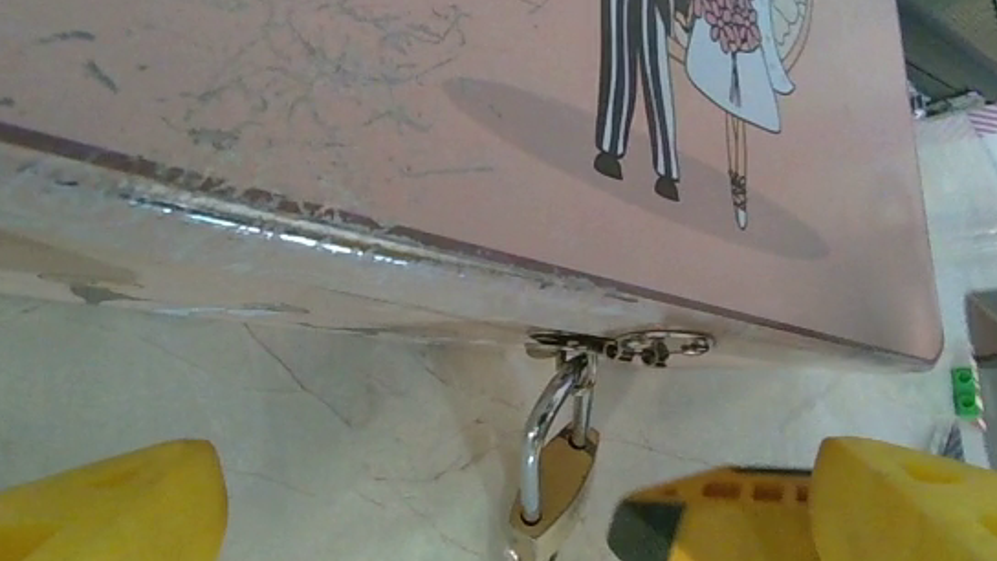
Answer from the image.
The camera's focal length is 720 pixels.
Find the left/right offset of the tiny padlock relative to the tips of the gripper. -> Right by 10 millimeters
What is the forward (approach-axis) distance from the jaw tips to the tiny padlock? -> Around 60 millimeters
